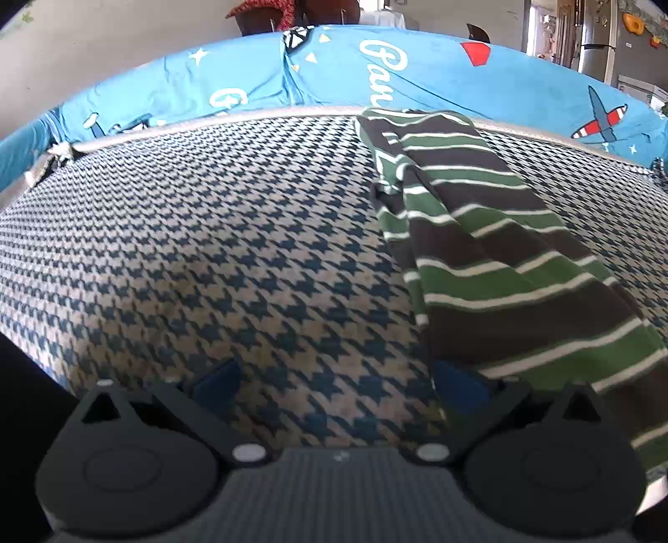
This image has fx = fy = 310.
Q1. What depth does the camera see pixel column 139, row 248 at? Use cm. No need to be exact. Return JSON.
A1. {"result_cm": 24}

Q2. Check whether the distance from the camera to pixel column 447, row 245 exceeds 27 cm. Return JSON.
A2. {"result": false}

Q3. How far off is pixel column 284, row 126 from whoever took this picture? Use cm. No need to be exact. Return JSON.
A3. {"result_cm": 43}

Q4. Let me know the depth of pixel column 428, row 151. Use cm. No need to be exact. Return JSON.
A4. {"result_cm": 31}

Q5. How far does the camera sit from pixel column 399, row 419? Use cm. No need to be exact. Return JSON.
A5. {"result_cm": 14}

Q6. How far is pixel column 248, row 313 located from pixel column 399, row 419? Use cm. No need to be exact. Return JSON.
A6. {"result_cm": 11}

